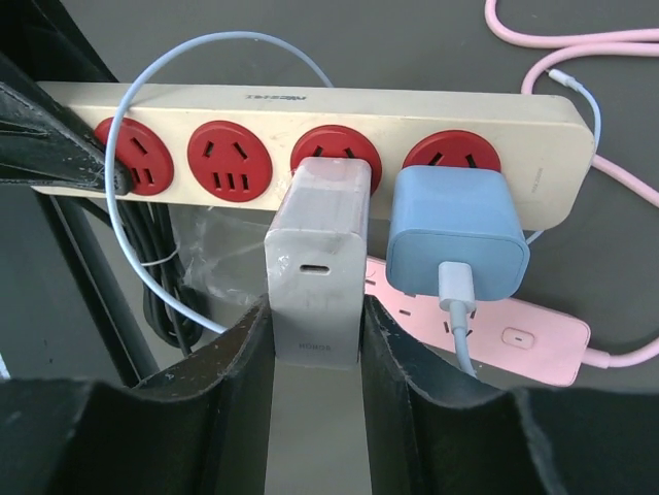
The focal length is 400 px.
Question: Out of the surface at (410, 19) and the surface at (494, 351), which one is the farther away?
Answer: the surface at (410, 19)

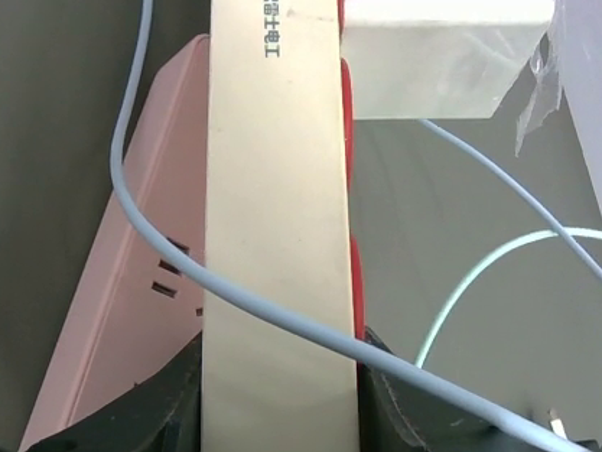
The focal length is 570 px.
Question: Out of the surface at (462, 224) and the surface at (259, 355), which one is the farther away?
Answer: the surface at (462, 224)

